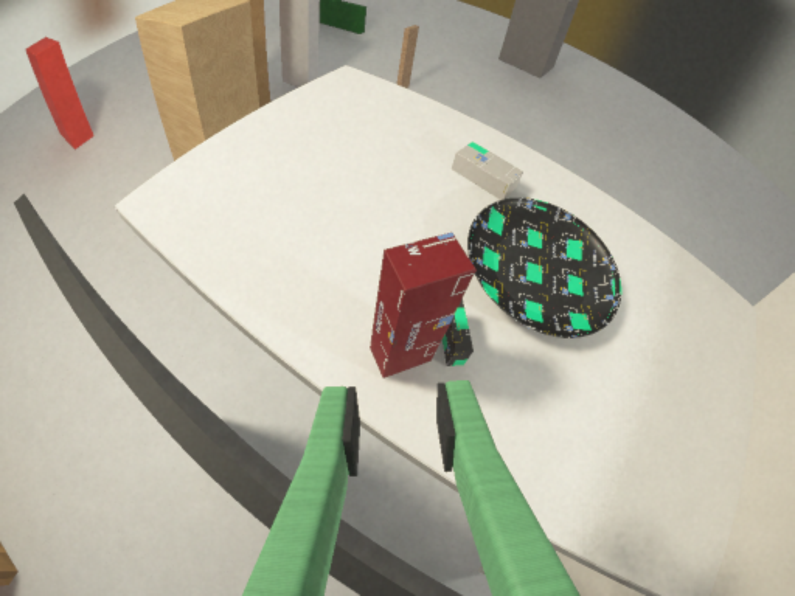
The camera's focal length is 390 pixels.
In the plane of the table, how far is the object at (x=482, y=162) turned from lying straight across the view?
around 39°

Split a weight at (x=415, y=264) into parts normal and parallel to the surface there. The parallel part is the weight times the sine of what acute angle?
around 0°

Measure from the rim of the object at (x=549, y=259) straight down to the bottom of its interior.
around 2.6 centimeters

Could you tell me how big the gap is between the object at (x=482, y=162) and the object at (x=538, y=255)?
around 2.0 centimeters

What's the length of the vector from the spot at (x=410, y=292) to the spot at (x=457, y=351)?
around 14.1 centimeters

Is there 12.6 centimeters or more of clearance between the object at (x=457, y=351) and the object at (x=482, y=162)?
yes

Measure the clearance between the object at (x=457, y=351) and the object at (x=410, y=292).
around 1.6 centimeters

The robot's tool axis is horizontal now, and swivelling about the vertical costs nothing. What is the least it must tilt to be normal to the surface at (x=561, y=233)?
around 67°

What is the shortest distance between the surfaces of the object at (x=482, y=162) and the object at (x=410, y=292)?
around 26.3 centimeters

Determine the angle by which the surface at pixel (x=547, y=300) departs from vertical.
around 90°

